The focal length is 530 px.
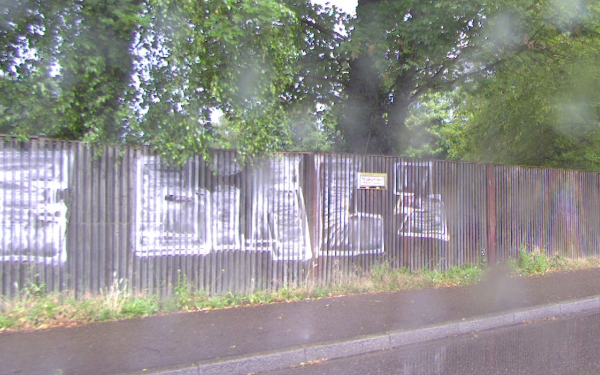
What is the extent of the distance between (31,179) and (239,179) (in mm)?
2448

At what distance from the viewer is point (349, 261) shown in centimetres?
826

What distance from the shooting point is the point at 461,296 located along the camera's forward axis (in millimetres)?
9312

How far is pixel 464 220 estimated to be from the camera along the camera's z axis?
9555mm

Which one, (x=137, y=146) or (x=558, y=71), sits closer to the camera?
(x=137, y=146)

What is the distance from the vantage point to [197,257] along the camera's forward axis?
7.29 meters

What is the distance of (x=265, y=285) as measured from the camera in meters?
7.58

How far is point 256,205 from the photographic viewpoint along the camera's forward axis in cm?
760

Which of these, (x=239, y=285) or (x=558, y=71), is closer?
(x=239, y=285)

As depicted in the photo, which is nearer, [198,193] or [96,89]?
[96,89]

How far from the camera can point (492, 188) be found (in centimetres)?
993

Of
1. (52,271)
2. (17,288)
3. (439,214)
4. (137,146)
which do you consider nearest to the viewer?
(17,288)

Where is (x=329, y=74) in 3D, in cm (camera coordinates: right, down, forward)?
(61, -215, 1054)

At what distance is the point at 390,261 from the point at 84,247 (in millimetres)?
4532

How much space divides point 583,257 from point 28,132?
10.3 m

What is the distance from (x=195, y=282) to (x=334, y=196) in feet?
7.69

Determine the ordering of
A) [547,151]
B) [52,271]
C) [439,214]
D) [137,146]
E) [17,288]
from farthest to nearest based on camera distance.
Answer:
1. [547,151]
2. [439,214]
3. [137,146]
4. [52,271]
5. [17,288]

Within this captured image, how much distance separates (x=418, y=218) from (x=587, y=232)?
17.6 feet

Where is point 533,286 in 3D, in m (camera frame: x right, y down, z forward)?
(3.71, 1.51, 7.96)

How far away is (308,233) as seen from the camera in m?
7.89

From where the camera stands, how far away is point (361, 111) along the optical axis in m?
9.58

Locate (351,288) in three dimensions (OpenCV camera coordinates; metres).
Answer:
(0.78, 1.43, 7.76)

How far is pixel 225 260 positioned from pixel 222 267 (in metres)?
0.10
